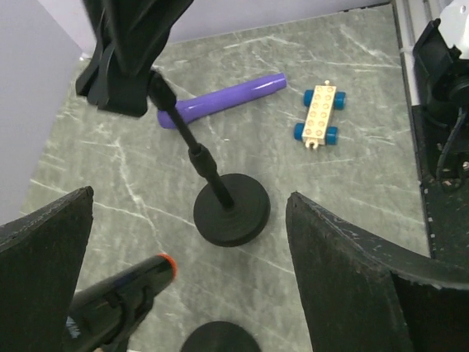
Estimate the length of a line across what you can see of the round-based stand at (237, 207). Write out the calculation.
Physical size ≈ 11.2 cm
Endpoints: (199, 230), (265, 191)
Size in pixels = √((265 - 199)² + (230 - 191)²) = 77 px
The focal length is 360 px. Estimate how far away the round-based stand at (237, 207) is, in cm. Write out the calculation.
Distance = focal length · physical size / size in pixels = 360 · 11.2 / 77 = 52.4 cm
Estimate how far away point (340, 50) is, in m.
0.62
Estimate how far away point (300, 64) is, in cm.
63.6
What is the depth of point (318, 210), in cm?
11.7
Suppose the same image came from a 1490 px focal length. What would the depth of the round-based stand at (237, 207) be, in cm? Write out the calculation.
Distance = focal length · physical size / size in pixels = 1490 · 11.2 / 77 = 216.7 cm
